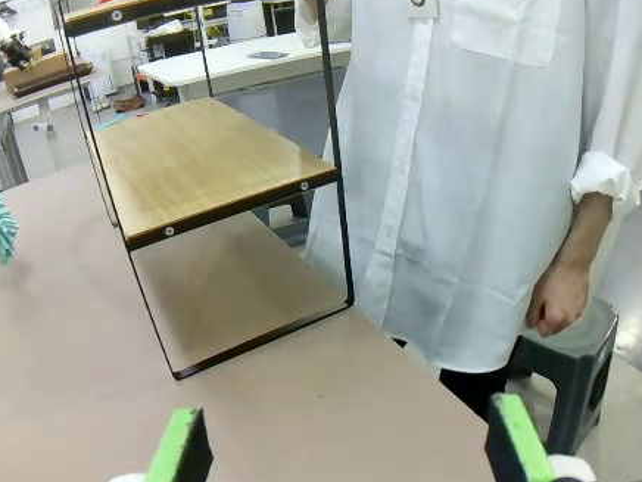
What depth would a depth sensor at the camera report for the shelf at [209, 161]?
=> 54.7 cm
Tell me the distance between point [555, 439] and the shelf at [209, 161].
=> 105.7 cm
distance camera point [600, 429]
=> 124.7 cm
Point [555, 439] is how far from the camera?
=> 112.7 cm
In this picture, how far from the camera is point [597, 429]?
=> 124.9 cm
Tell me the distance between the camera and point [31, 295].
=> 65.6 cm
Please report the distance between the lens and point [380, 442].
=> 41.0 cm
Can you estimate how far point [600, 429] is from point [165, 274]?
=> 122.1 cm
